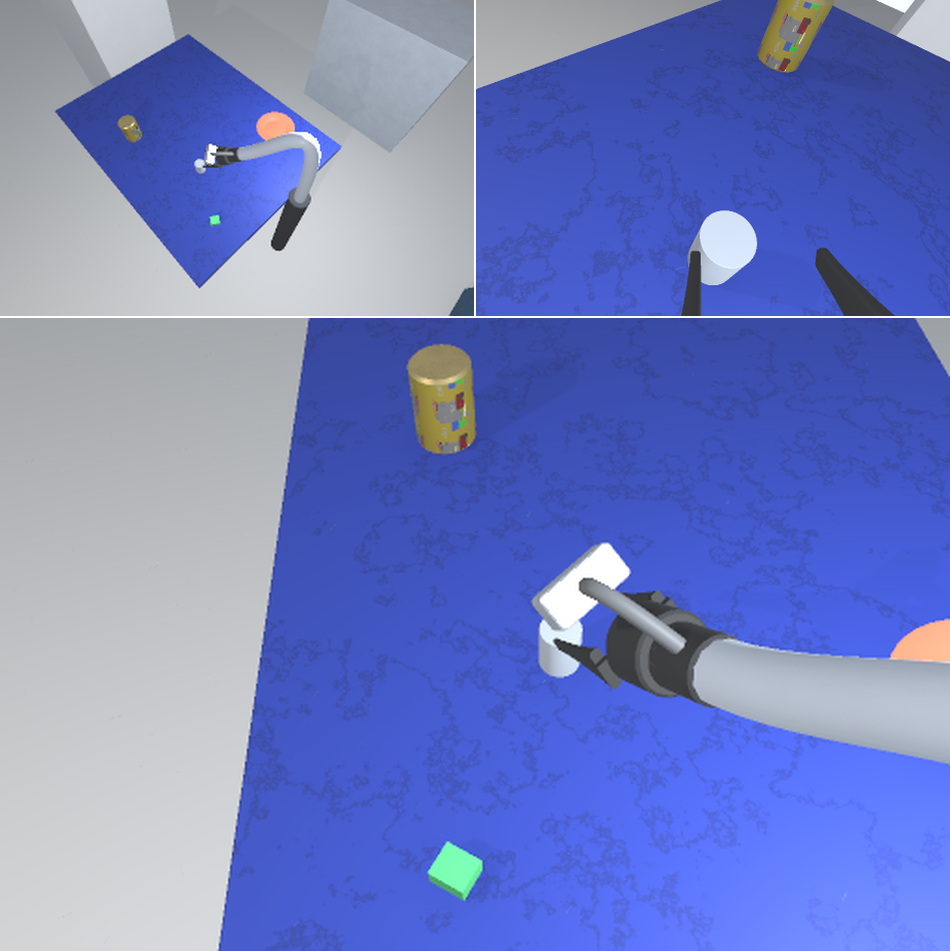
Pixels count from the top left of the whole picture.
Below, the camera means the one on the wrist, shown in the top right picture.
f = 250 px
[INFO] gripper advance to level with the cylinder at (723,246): 3.3 cm
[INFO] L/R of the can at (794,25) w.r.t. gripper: right
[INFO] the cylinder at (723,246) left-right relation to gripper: left
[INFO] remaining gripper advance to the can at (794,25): 28.8 cm
